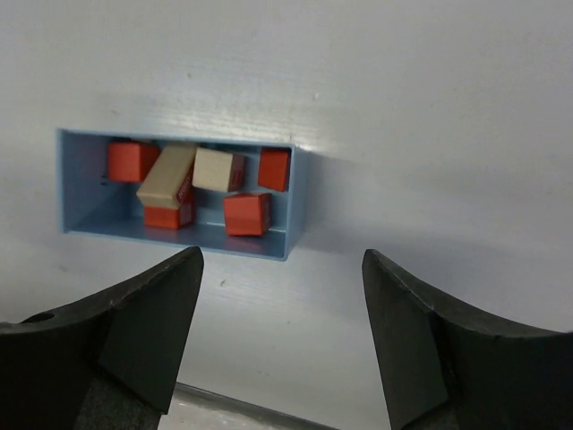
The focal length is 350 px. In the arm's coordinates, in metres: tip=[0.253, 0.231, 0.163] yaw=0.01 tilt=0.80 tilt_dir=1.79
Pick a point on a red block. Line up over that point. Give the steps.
Red block: at (273, 163)
Spot straight below the gripper: (326, 220)
Error right in the image ≈ -0.038 m
Error up in the image ≈ 0.045 m
Image right, in the arm's axes = (cos(yaw), sin(yaw)) = (cos(0.01), sin(0.01)) = (1.000, 0.010)
Image up, in the arm's axes = (-sin(yaw), cos(yaw)) = (-0.010, 1.000)
Move = error right × image right + error up × image up = -0.038 × (1.000, 0.010) + 0.045 × (-0.010, 1.000) = (-0.038, 0.045) m
Target = tip + move = (0.253, 0.231) + (-0.038, 0.045) = (0.215, 0.276) m
Distance to move = √((-0.038)² + 0.045²) = 0.059 m
Already lined up (within 0.02 m)? 0.059 ≥ 0.02, so no
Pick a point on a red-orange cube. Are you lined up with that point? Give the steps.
Red-orange cube: at (247, 210)
Spot straight below the gripper: (326, 220)
Error right in the image ≈ -0.055 m
Error up in the image ≈ 0.010 m
Image right, in the arm's axes = (cos(yaw), sin(yaw)) = (cos(0.01), sin(0.01)) = (1.000, 0.010)
Image up, in the arm's axes = (-sin(yaw), cos(yaw)) = (-0.010, 1.000)
Move = error right × image right + error up × image up = -0.055 × (1.000, 0.010) + 0.010 × (-0.010, 1.000) = (-0.055, 0.009) m
Target = tip + move = (0.253, 0.231) + (-0.055, 0.009) = (0.198, 0.240) m
Distance to move = √((-0.055)² + 0.009²) = 0.056 m
Lined up (within 0.02 m)? 0.056 ≥ 0.02, so no
